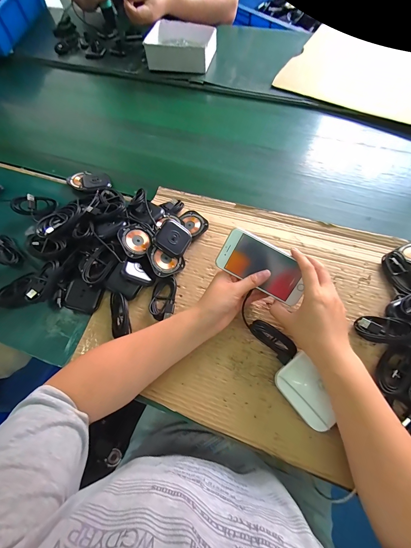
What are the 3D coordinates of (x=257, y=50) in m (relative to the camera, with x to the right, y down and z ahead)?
(0.154, -0.667, 0.758)

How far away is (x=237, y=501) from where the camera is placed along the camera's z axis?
0.274 metres

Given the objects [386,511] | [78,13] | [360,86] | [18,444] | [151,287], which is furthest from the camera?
[78,13]

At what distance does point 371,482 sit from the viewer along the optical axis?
285 mm

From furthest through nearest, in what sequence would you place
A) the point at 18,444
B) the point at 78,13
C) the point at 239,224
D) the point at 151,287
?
the point at 78,13, the point at 239,224, the point at 151,287, the point at 18,444

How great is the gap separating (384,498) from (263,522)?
0.142m

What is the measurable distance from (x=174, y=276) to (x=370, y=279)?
13.12 inches

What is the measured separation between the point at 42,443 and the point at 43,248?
1.036 feet

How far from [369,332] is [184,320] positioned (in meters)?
0.278

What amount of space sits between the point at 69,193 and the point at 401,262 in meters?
0.656

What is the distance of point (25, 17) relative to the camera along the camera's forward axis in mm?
850

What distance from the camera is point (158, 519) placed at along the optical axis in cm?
22.3

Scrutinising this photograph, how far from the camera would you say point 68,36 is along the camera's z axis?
831 millimetres

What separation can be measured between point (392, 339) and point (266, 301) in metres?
0.180

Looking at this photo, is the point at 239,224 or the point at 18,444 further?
the point at 239,224

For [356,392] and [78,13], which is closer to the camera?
[356,392]

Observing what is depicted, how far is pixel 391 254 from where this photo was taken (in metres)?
0.427

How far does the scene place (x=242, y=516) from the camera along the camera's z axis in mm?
252

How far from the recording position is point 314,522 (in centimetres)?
37.3

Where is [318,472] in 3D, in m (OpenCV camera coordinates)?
(0.147, 0.259, 0.325)

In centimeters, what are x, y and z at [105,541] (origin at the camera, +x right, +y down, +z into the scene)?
(-8.3, 22.1, 20.5)

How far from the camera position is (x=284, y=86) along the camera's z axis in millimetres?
654
